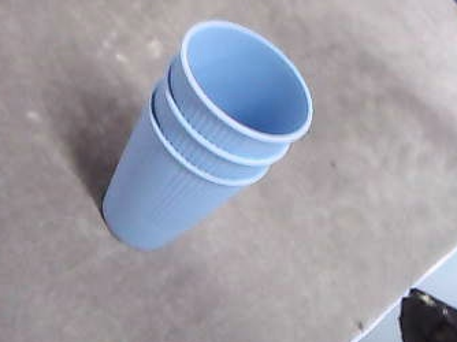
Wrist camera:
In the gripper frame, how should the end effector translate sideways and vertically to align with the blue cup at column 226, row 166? 17 mm right, 34 mm down.
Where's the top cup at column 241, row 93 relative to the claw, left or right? Right.
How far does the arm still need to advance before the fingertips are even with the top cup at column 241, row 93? 264 mm.
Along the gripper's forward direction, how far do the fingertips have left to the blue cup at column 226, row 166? 200 mm.
